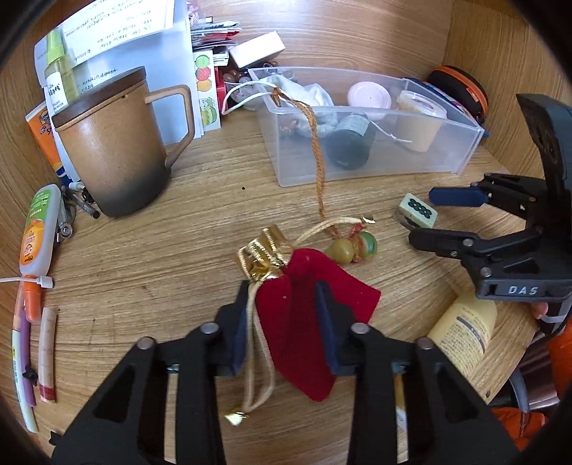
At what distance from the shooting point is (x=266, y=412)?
8.6 centimetres

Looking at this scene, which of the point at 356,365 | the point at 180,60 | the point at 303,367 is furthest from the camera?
the point at 180,60

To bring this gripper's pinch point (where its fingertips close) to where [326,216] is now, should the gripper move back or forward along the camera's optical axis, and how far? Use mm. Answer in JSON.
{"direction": "forward", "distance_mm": 38}

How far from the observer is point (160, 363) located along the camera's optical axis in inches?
2.39

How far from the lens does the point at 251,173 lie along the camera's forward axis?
0.20 metres

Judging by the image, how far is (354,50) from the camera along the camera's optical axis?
299 mm

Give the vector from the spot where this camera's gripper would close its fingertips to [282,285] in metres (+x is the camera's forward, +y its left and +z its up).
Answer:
(-0.018, 0.001, 0.006)

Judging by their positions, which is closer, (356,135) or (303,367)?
(303,367)

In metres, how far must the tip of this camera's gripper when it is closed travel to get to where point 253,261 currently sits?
0.03

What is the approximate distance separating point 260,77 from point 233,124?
7.3 centimetres

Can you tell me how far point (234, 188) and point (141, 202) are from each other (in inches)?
3.38

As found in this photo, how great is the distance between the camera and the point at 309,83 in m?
0.25

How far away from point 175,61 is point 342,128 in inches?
7.69

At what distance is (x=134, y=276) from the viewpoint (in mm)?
130

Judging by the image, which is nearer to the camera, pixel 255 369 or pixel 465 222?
pixel 255 369

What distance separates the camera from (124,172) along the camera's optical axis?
133 millimetres

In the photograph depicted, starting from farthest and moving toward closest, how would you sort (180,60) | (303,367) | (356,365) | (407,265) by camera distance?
(180,60), (407,265), (303,367), (356,365)

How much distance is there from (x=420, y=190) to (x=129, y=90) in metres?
0.27

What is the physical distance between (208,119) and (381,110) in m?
0.21

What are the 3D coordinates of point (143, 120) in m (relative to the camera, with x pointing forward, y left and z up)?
(0.125, 0.108, 0.085)

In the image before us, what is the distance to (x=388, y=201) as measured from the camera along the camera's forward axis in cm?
18.2

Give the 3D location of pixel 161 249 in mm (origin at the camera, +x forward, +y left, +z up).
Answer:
(145, 92, -14)

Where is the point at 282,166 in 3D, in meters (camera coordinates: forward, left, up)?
(0.168, 0.003, 0.051)

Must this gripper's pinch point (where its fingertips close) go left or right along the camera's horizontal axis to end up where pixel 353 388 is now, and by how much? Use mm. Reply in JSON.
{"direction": "right", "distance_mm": 37}

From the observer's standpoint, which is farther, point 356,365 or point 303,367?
point 303,367

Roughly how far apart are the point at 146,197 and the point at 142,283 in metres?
0.08

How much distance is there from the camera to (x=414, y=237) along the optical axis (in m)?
0.14
